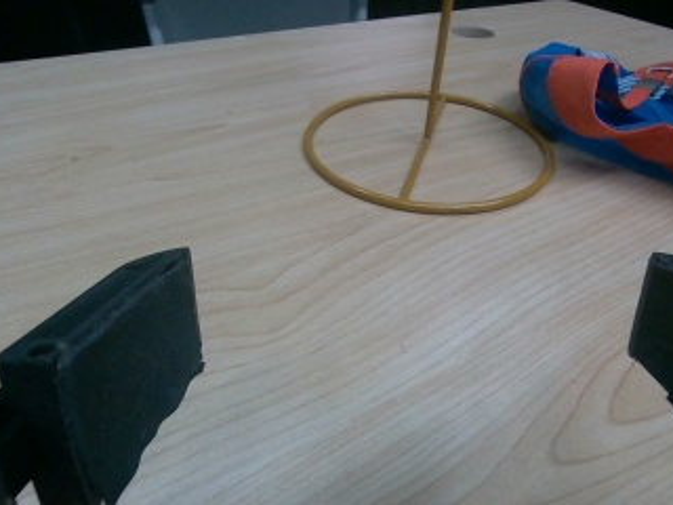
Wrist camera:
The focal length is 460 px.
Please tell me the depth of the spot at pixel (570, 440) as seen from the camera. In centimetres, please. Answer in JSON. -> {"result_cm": 14.2}
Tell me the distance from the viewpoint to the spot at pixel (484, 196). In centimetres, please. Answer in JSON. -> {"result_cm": 25.1}
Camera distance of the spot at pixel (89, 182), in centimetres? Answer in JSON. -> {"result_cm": 26.6}
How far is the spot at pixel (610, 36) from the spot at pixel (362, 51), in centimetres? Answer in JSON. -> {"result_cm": 30.2}
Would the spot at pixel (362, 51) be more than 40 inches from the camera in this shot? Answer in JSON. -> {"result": false}
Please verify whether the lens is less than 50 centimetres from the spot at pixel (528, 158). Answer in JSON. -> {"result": true}
